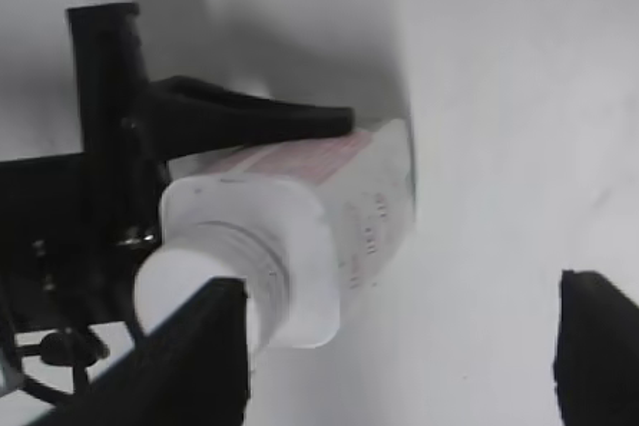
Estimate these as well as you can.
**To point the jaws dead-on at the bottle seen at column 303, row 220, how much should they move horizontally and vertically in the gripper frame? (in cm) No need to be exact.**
3 cm to the left / 2 cm down

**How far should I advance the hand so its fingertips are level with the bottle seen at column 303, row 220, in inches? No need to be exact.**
3 in

